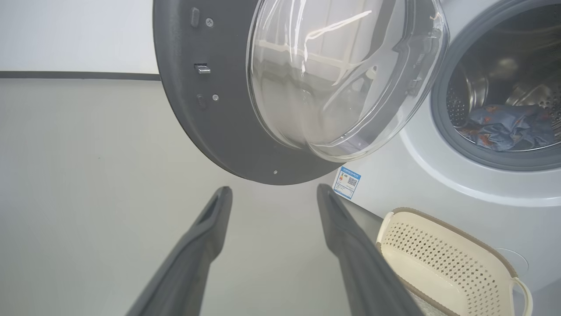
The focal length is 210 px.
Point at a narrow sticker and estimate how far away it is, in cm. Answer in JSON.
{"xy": [345, 184], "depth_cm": 67.4}
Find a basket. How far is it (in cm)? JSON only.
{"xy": [458, 278], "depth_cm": 51.1}
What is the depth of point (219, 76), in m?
0.228
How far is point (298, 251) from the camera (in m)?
0.553
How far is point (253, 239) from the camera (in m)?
0.567
